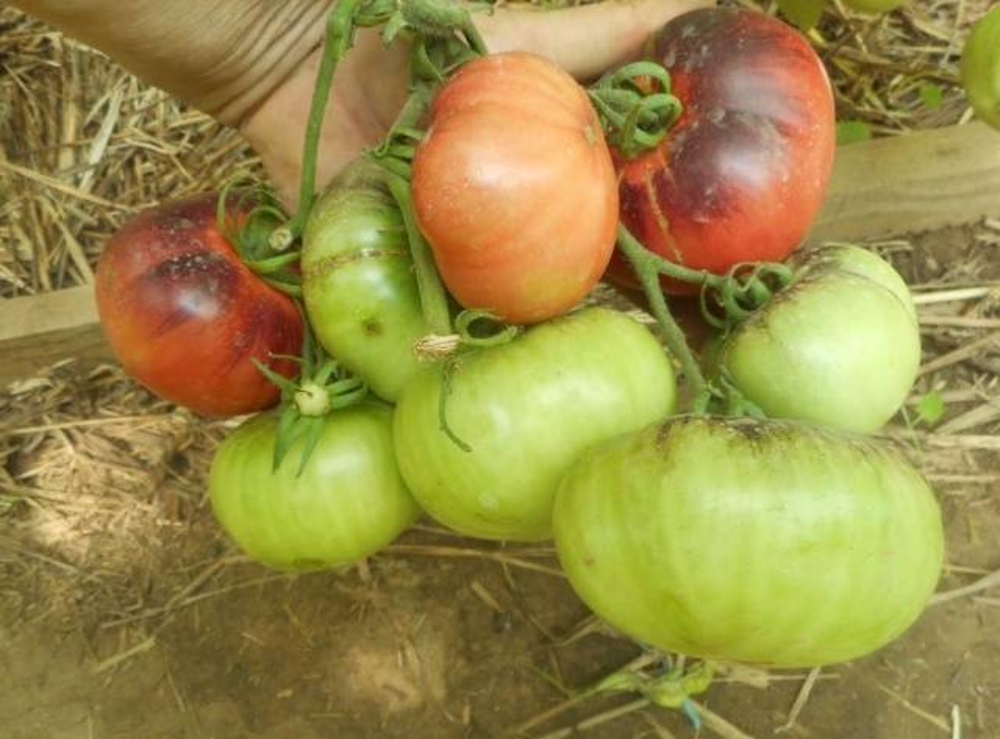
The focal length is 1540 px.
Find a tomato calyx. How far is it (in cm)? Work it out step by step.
Pixel: (310, 400)
Edges: (275, 471), (328, 357)
Span in pixels = √((328 - 275)² + (471 - 357)²) = 126 px
Actual span ≈ 3.7 cm
Distance from the camera = focal length × actual span / span in pixels = 1540 × 3.7 / 126 = 45.2 cm
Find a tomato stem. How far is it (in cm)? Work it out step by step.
Pixel: (661, 308)
Edges: (619, 224), (703, 396)
Span in pixels = √((703 - 619)² + (396 - 224)²) = 191 px
Actual span ≈ 5.5 cm
Distance from the camera = focal length × actual span / span in pixels = 1540 × 5.5 / 191 = 44.3 cm
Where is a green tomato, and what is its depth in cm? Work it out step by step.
Pixel: (750, 541)
Edges: (553, 522), (941, 556)
Span in pixels = √((941 - 553)² + (556 - 522)²) = 389 px
Actual span ≈ 9.6 cm
Distance from the camera = focal length × actual span / span in pixels = 1540 × 9.6 / 389 = 38.0 cm
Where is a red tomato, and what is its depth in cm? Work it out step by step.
Pixel: (732, 142)
Edges: (682, 289), (763, 14)
Span in pixels = √((763 - 682)² + (289 - 14)²) = 287 px
Actual span ≈ 8.3 cm
Distance from the camera = focal length × actual span / span in pixels = 1540 × 8.3 / 287 = 44.5 cm
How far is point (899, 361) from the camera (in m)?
0.44
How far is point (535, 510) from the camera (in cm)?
41.9
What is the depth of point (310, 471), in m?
0.45
